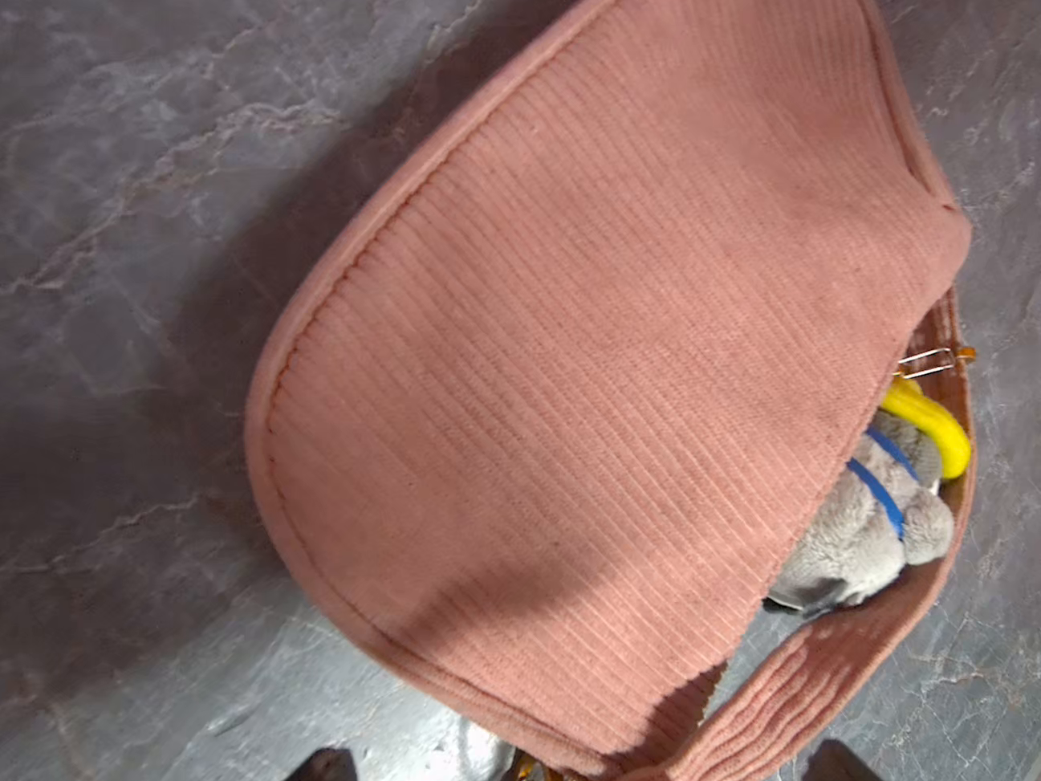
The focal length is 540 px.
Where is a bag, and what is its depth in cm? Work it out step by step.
Position in the image: (605, 385)
Edge pixels: (445, 123), (883, 661)
Size in the image = √((883 - 445)² + (661 - 123)²) = 694 px
Real size ≈ 17.6 cm
Depth = focal length × real size / size in the image = 540 × 17.6 / 694 = 13.7 cm
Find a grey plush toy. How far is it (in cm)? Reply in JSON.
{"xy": [865, 529], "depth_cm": 15.3}
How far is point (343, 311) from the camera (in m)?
0.116
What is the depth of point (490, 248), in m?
0.128
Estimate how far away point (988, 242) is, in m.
0.274
